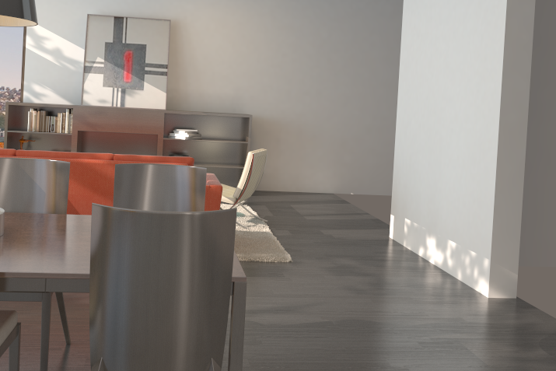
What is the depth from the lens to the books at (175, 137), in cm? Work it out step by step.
Edges: (168, 136), (201, 137)
Physical span parallel to the image plane ≈ 47.5 cm
Span in pixels = √((201 − 168)² + (137 − 136)²) = 33 px
Focal length ≈ 690 px
Depth = focal length × physical span / span in pixels = 690 × 47.5 / 33 = 993.2 cm
